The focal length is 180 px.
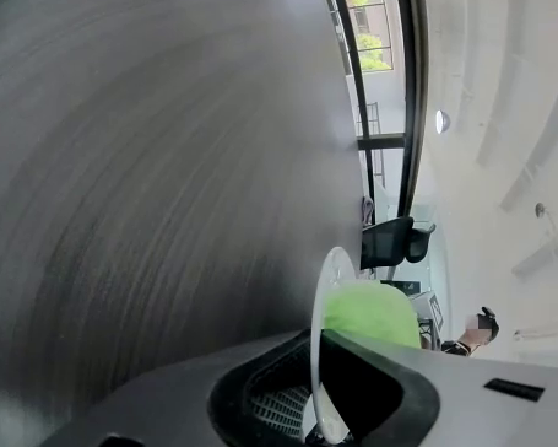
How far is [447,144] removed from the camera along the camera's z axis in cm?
354.5

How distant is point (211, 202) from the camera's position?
0.093 metres

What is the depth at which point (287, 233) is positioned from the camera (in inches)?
6.40

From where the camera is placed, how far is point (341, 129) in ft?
1.289

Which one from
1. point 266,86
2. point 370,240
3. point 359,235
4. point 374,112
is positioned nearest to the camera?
point 266,86

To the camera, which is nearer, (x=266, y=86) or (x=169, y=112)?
(x=169, y=112)

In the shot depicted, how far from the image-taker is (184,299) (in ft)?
0.246

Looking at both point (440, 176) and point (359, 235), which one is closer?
point (359, 235)

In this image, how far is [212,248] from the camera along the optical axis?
0.092 metres

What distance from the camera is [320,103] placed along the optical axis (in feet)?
0.843

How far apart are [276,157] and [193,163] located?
8.0 cm

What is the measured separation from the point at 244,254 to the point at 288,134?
0.391ft

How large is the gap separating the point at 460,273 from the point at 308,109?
405.8cm

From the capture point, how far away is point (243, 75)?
0.109 m

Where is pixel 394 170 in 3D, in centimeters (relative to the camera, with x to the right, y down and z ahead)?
(298.3, -149.3, 421.2)

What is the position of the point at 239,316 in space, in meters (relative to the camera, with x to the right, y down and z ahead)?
(-0.025, 0.054, 0.104)

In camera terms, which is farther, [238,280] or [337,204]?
[337,204]

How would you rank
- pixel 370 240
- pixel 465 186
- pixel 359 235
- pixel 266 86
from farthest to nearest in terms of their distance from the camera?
pixel 465 186
pixel 370 240
pixel 359 235
pixel 266 86

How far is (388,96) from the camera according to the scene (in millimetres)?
4892

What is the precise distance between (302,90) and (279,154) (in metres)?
0.113

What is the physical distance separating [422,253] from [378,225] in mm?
435

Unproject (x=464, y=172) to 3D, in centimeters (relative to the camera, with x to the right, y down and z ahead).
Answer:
(427.4, -135.0, 297.3)

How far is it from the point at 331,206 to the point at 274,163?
0.600 feet
